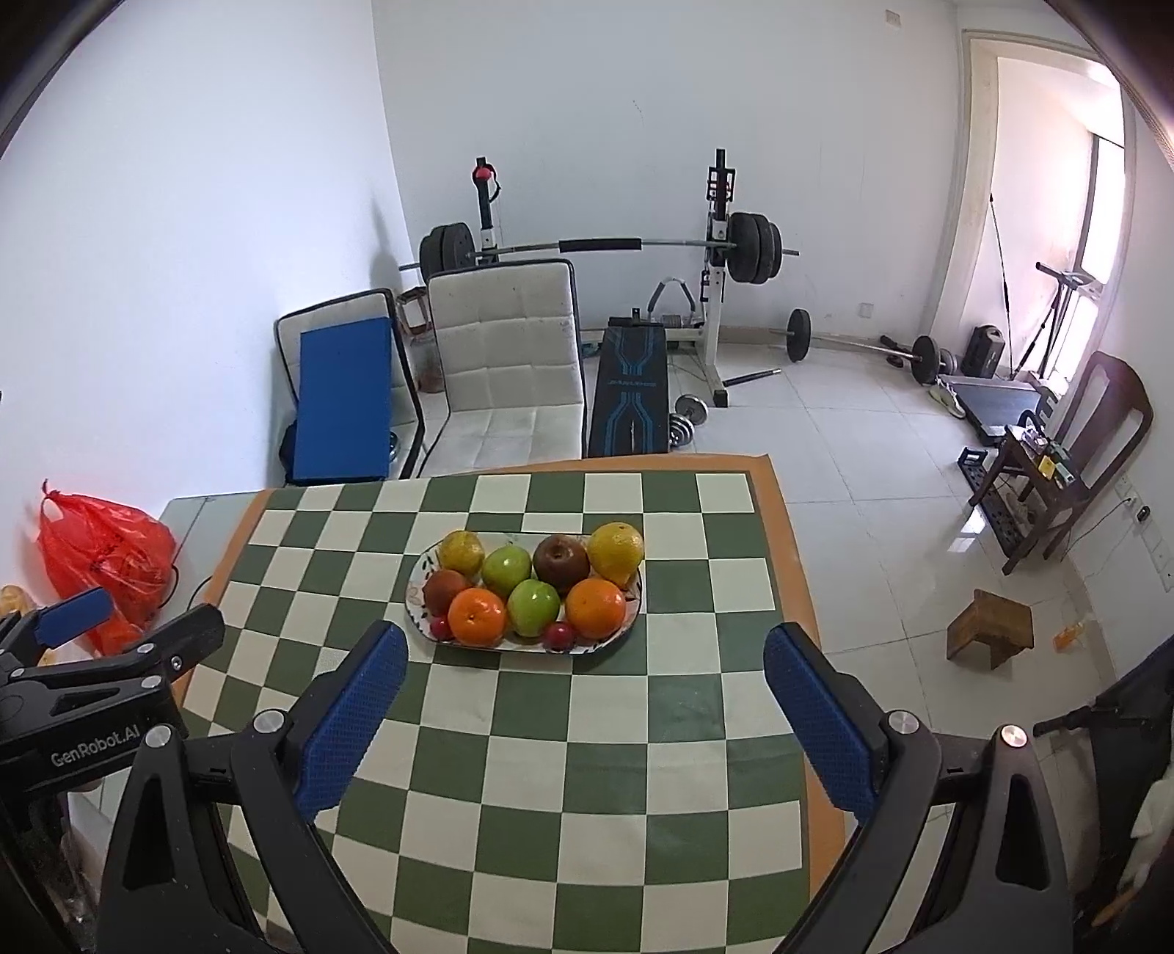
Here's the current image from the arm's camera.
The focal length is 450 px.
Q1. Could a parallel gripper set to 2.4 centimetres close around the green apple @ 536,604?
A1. No

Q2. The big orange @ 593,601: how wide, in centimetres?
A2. Maybe 6.4 centimetres.

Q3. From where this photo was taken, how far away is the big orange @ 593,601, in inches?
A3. Looks like 18.1 inches.

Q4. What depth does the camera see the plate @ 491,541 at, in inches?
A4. Approximately 22.4 inches.

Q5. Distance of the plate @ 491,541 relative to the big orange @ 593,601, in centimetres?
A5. Roughly 17.5 centimetres.

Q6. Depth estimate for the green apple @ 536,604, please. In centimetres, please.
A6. About 46.7 centimetres from the camera.

